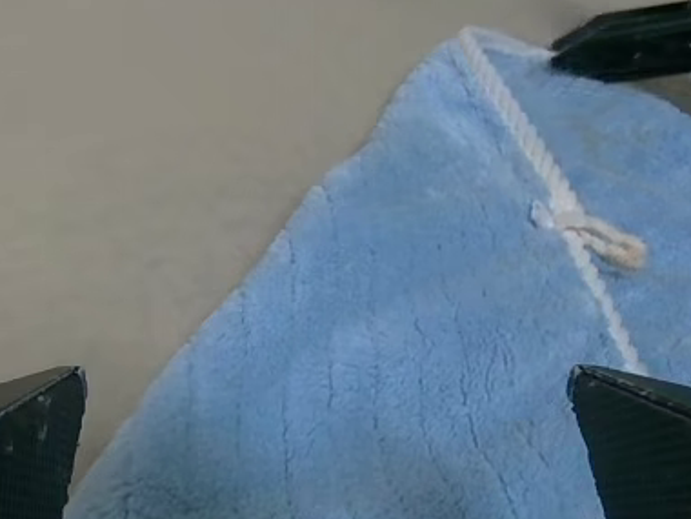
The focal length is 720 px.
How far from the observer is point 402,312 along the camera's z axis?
0.18 m

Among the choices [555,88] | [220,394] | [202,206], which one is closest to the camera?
[220,394]

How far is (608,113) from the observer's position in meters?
0.31

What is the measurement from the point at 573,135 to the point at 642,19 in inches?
2.62

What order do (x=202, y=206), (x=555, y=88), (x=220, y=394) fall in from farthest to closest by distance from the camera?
1. (x=555, y=88)
2. (x=202, y=206)
3. (x=220, y=394)

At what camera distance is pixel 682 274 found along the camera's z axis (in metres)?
0.25

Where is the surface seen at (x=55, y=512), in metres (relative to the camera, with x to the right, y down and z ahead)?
(-0.037, 0.032, 0.086)

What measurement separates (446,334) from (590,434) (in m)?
0.08

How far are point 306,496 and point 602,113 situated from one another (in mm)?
230

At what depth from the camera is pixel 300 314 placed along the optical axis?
0.567ft

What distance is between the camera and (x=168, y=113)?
0.23 metres

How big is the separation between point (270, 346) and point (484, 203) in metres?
0.10

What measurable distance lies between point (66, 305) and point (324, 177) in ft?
0.33

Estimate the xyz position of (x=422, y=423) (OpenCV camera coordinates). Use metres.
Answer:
(0.017, 0.037, 0.163)

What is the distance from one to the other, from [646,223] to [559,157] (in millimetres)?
38

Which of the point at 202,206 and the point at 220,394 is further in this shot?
the point at 202,206

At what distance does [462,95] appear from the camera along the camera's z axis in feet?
0.91

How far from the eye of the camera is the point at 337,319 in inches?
6.91

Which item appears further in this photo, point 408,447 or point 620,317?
point 620,317

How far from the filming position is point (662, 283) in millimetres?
242

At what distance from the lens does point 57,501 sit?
0.09 metres

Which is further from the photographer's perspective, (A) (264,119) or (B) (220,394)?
(A) (264,119)

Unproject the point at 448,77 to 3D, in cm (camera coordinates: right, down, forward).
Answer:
(3.8, -6.8, 28.4)
